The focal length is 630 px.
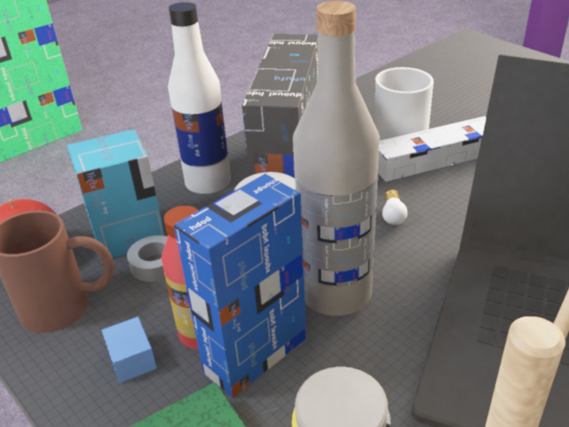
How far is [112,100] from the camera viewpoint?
96.63 inches

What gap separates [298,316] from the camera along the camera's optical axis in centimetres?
58.6

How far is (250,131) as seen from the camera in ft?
2.260

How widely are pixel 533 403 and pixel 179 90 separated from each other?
601 millimetres

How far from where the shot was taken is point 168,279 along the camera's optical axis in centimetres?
56.8

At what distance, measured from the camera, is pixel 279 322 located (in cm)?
56.6

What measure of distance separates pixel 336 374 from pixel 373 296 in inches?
8.08

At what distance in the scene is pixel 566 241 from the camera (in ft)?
2.132

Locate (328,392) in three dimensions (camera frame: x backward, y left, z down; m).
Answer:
(-0.446, -0.031, 0.127)

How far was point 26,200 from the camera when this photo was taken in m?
0.701

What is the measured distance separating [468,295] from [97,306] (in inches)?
15.00

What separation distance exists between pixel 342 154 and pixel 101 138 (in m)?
0.308

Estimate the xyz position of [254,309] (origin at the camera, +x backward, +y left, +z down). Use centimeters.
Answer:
(-53.0, 2.5, 8.0)

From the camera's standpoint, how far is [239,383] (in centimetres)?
56.2

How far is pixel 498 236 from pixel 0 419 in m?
1.123

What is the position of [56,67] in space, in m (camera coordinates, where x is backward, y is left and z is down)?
(-2.113, 0.745, -0.477)

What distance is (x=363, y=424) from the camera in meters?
0.424
